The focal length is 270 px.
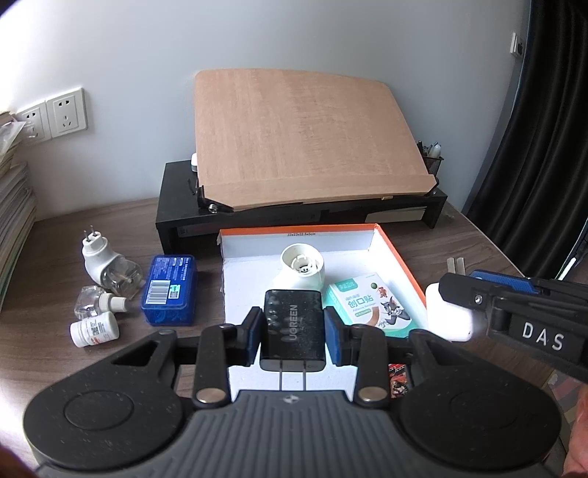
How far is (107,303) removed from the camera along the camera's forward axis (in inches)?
10.62

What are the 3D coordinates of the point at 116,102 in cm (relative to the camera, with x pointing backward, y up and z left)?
(-36.3, 26.7, 31.7)

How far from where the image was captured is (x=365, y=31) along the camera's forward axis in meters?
0.407

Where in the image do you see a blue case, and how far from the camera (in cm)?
(169,289), 29.4 cm

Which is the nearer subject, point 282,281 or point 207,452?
point 207,452

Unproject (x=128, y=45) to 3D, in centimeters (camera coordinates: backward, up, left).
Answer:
(-30.4, 35.2, 28.2)

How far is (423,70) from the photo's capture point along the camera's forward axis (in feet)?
1.607

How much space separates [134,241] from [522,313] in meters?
0.474

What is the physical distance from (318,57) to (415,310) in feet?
1.542

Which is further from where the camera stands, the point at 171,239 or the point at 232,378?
the point at 171,239

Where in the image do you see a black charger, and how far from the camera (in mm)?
[293, 333], 136 mm

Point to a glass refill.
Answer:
[94,300]

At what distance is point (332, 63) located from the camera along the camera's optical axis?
17.42 inches

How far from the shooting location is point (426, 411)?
5.0 centimetres

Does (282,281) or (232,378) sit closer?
(232,378)

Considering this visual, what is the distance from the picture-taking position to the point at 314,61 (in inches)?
17.03

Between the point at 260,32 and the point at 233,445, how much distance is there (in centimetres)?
53.8

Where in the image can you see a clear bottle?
(105, 263)

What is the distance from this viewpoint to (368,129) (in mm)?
437

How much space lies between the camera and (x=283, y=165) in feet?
1.226

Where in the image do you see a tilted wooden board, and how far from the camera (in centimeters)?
(305,140), 39.4 centimeters

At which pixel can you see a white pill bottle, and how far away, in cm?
(94, 327), 23.8 cm

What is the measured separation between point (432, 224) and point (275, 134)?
34.9 centimetres
